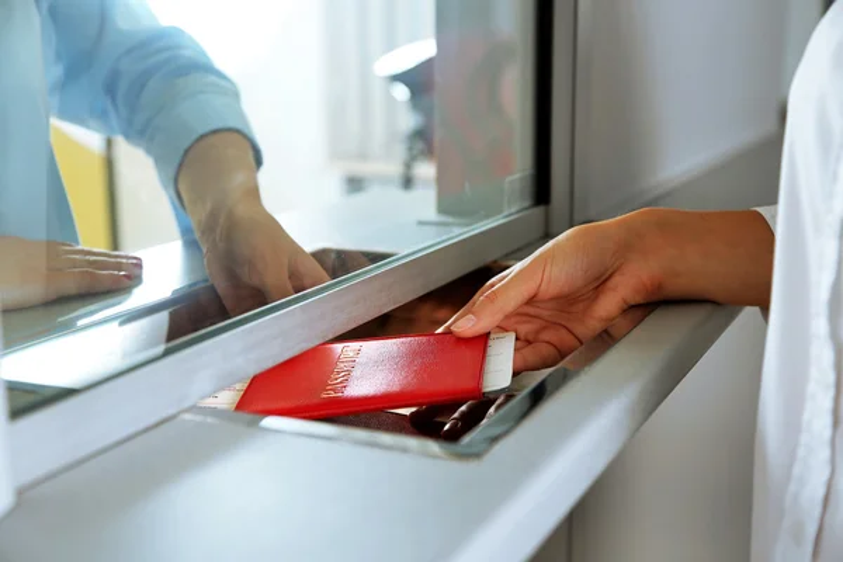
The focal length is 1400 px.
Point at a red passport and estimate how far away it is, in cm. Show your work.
Position in the image: (378, 377)
Opposite edges: (240, 396), (510, 360)
Size in pixels = √((510 - 240)² + (396 - 360)²) = 272 px
True size ≈ 14.0 cm
Depth = focal length · true size / size in pixels = 1400 · 14.0 / 272 = 72.1 cm
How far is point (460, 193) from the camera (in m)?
1.00
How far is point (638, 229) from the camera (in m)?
0.87
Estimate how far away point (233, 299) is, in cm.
71.4
